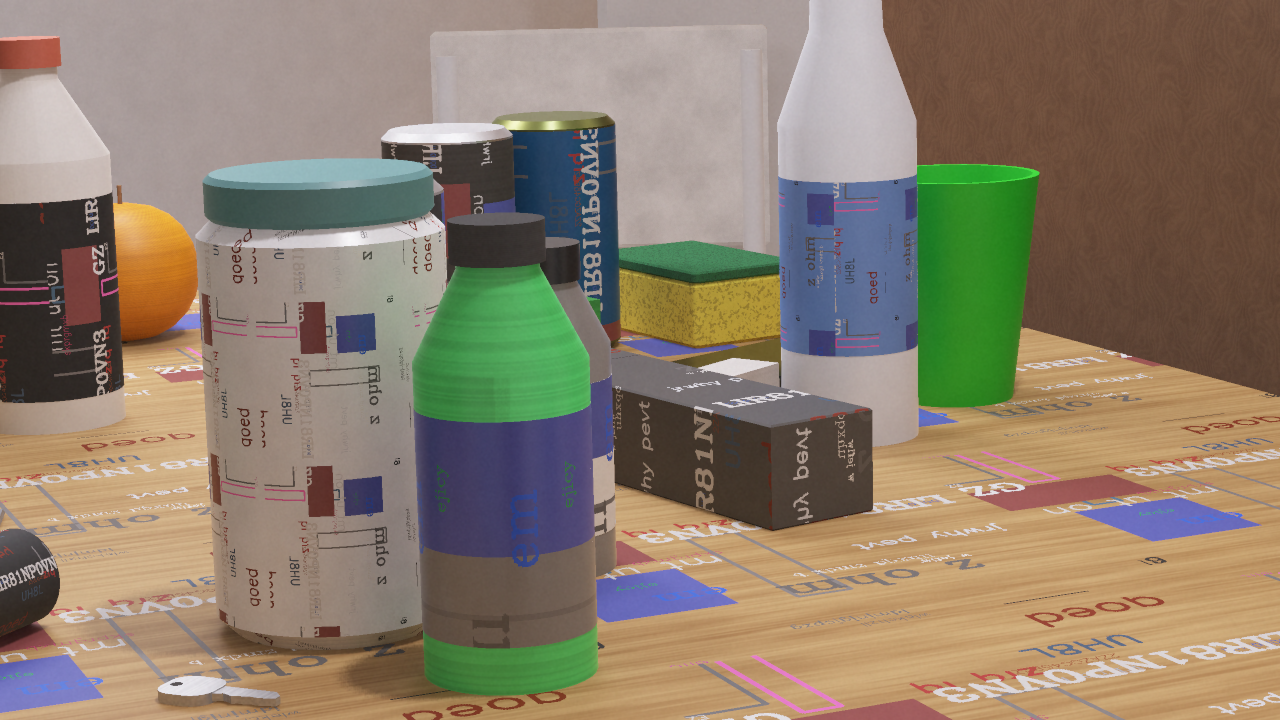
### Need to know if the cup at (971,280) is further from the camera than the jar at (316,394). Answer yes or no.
Yes.

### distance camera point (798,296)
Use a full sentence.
Point (798,296) appears at a camera distance of 44.9 inches.

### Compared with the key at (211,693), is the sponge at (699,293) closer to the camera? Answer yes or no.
No.

